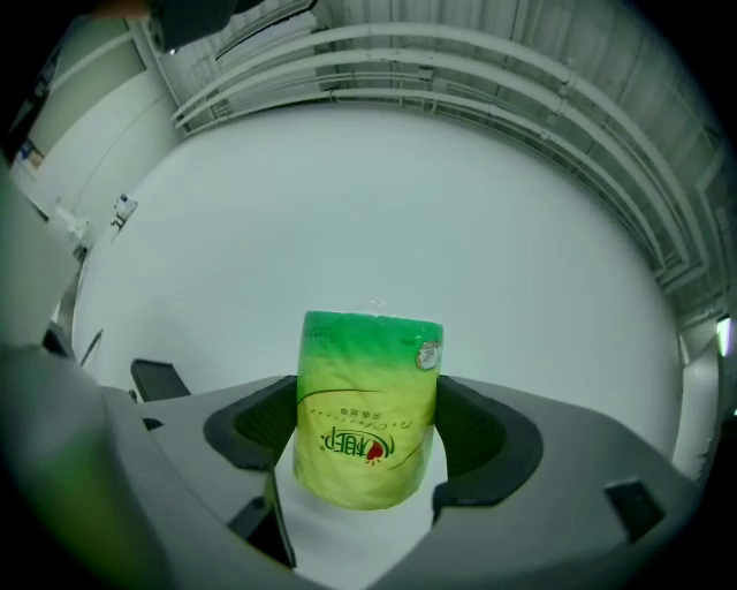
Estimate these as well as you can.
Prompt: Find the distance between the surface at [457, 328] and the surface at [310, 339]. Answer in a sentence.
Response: The segment joining the surface at [457, 328] and the surface at [310, 339] has a length of 24.0 centimeters.

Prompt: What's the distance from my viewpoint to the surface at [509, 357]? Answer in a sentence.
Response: Seen from the camera, the surface at [509, 357] lies at a depth of 22.4 centimeters.

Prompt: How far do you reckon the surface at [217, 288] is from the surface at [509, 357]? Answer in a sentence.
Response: The distance of the surface at [217, 288] from the surface at [509, 357] is about 54.8 centimeters.

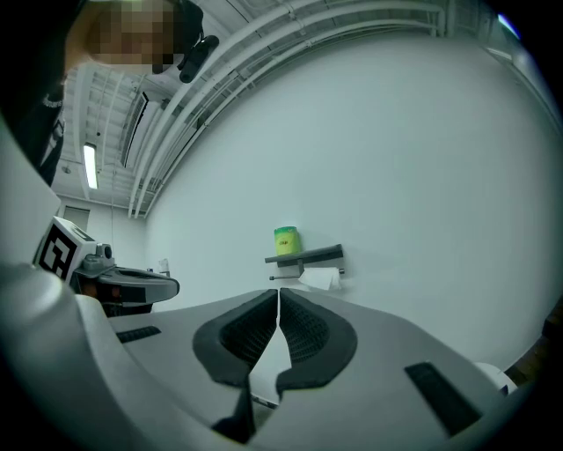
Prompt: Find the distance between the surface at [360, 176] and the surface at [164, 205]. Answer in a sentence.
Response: The segment joining the surface at [360, 176] and the surface at [164, 205] has a length of 246.1 centimeters.

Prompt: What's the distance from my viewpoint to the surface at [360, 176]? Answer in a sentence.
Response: Seen from the camera, the surface at [360, 176] lies at a depth of 45.8 centimeters.

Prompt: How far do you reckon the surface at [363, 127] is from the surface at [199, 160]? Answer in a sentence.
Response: The distance of the surface at [363, 127] from the surface at [199, 160] is about 142.9 centimeters.

